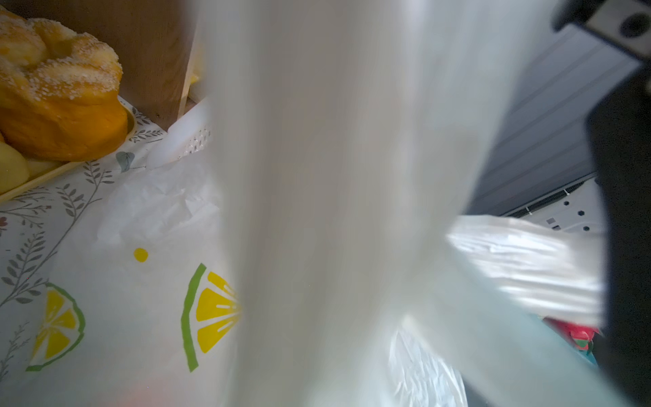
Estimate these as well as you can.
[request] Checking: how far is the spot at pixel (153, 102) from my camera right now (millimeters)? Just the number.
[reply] 320
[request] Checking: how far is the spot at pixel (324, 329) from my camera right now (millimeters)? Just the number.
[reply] 187
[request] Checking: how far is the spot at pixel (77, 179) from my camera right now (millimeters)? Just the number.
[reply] 255
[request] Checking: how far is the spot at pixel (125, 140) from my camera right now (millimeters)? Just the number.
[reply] 291
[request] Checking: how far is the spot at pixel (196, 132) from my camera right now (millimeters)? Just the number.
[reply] 260
